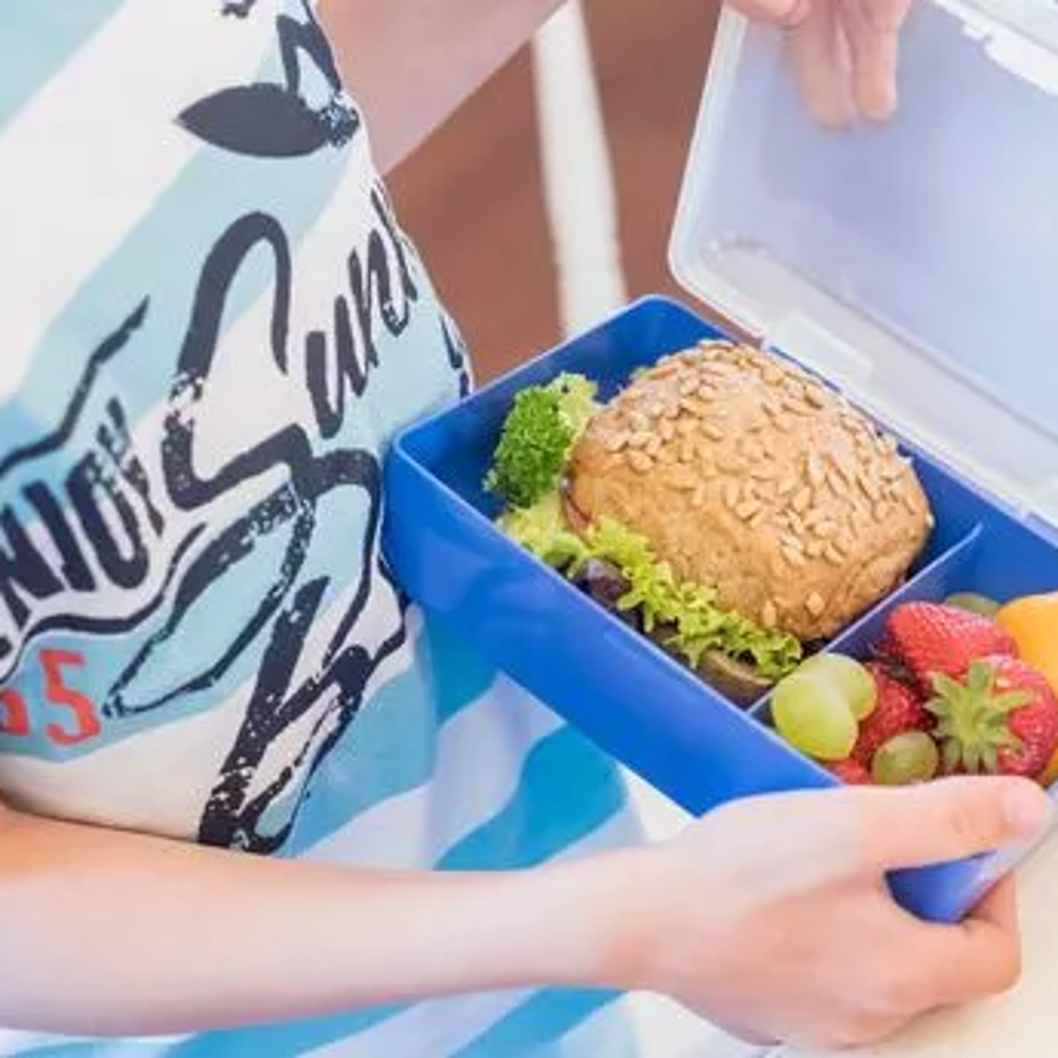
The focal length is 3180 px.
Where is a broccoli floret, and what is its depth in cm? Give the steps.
Location: (541, 440)
Opposite edges: (504, 498), (578, 375)
Size in the image = √((578 − 504)² + (498 − 375)²) = 144 px
Physical size ≈ 3.5 cm
Depth = focal length × physical size / size in the image = 3180 × 3.5 / 144 = 77.3 cm
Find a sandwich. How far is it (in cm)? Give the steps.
Location: (713, 507)
Opposite edges: (498, 449), (915, 559)
Size in the image = √((915 − 498)² + (559 − 449)²) = 431 px
Physical size ≈ 10.6 cm
Depth = focal length × physical size / size in the image = 3180 × 10.6 / 431 = 78.2 cm
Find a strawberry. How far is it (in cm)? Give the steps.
Location: (943, 639)
Opposite edges: (887, 633), (1016, 645)
Size in the image = √((1016 − 887)² + (645 − 633)²) = 130 px
Physical size ≈ 3.0 cm
Depth = focal length × physical size / size in the image = 3180 × 3.0 / 130 = 73.4 cm
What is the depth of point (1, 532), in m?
0.690
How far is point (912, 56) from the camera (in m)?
0.840
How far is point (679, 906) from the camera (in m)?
0.703
